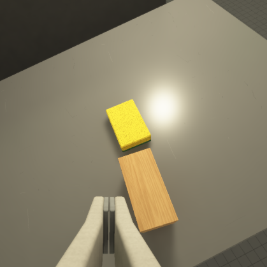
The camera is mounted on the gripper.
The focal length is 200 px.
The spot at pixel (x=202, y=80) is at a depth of 18.5 inches.
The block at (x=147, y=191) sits 11.5 inches from the camera.
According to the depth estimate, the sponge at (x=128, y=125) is 16.0 inches from the camera.
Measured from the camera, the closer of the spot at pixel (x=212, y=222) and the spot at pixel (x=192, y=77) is the spot at pixel (x=212, y=222).
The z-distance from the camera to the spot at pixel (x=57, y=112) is 18.6 inches.
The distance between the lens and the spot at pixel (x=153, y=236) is 13.3 inches.
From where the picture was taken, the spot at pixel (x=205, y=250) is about 12.7 inches away.
